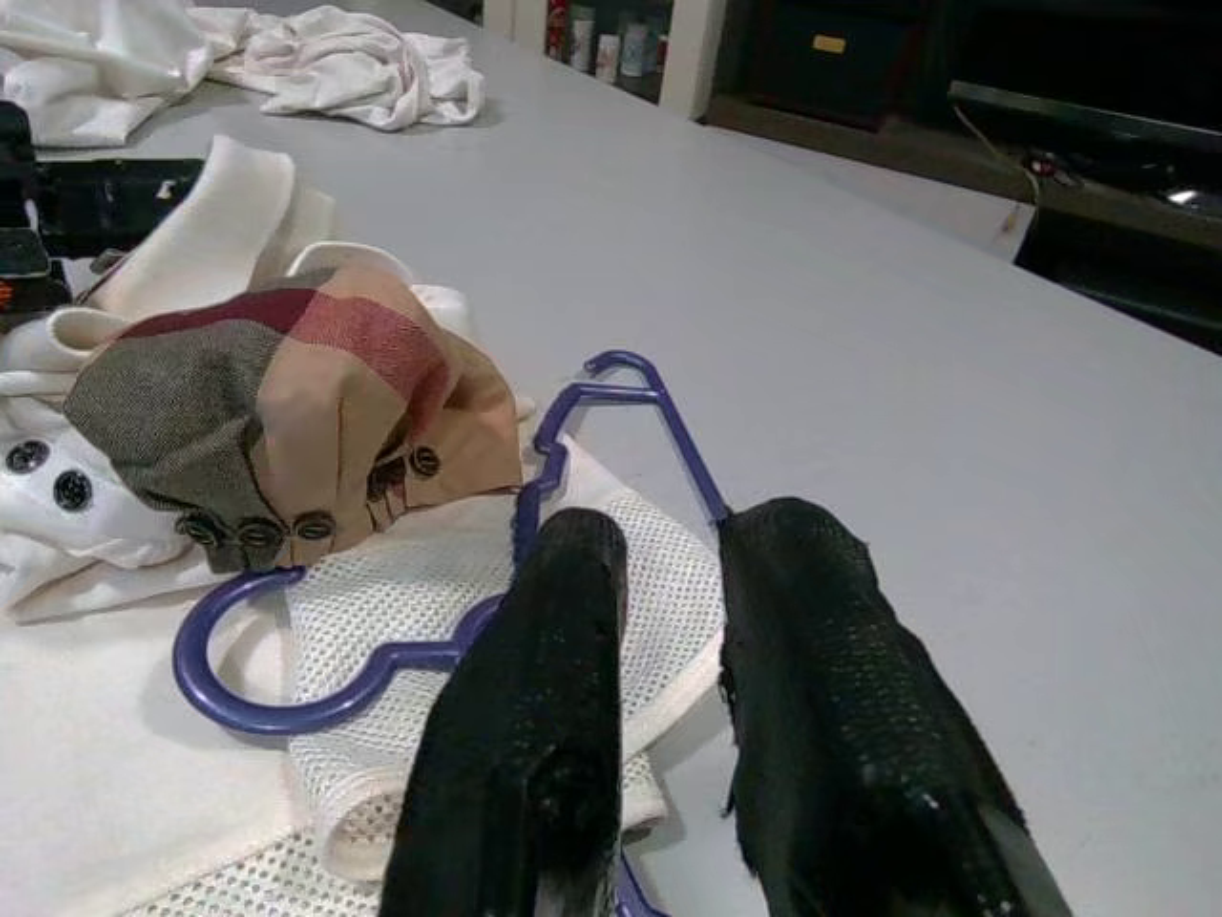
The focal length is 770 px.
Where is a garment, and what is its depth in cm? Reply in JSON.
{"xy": [316, 409], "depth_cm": 19.0}
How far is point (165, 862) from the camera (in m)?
0.170
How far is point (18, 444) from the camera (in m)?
0.215
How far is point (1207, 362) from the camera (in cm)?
47.1
